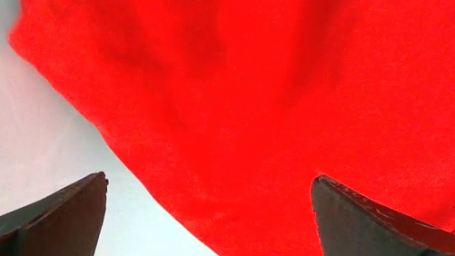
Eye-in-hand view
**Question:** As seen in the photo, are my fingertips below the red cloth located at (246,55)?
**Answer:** yes

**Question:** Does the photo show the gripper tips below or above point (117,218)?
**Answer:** above

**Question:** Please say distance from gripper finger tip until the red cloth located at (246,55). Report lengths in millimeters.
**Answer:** 82

